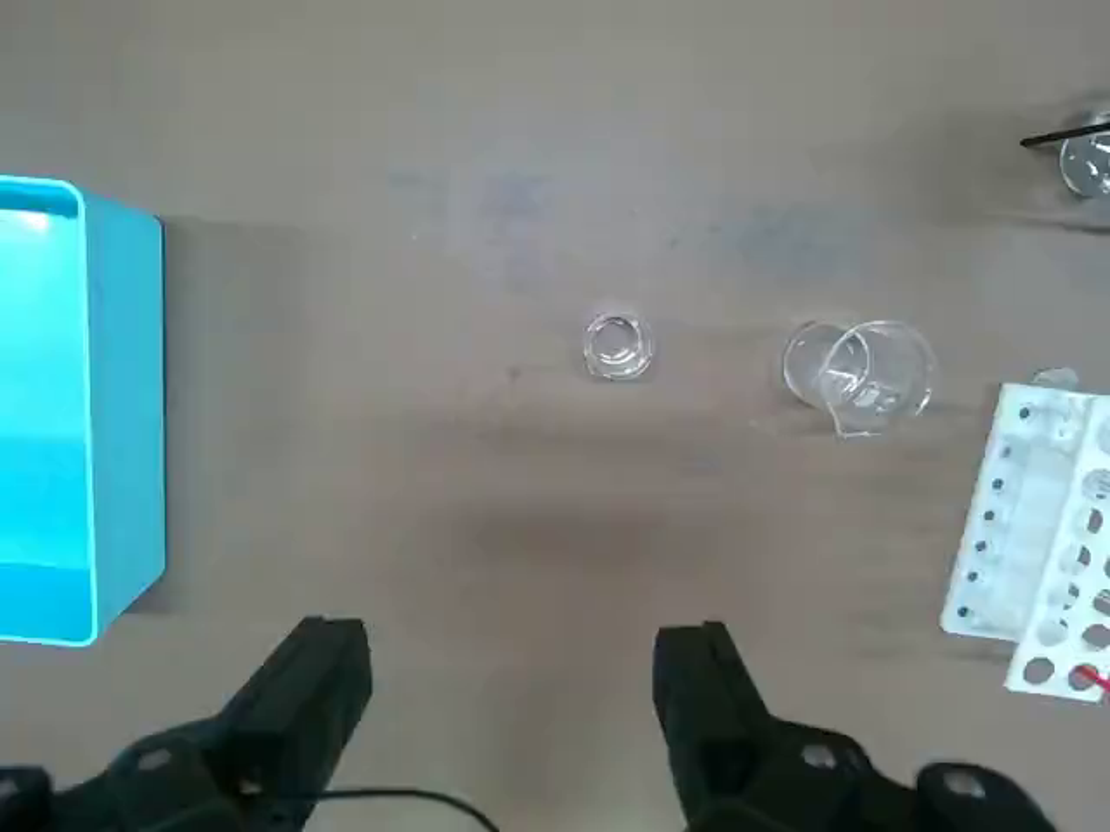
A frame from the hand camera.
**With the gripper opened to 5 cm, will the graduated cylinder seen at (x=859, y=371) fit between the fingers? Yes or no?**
No

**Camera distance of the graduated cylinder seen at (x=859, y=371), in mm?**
542 mm

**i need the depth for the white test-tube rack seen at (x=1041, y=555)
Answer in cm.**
50.4 cm

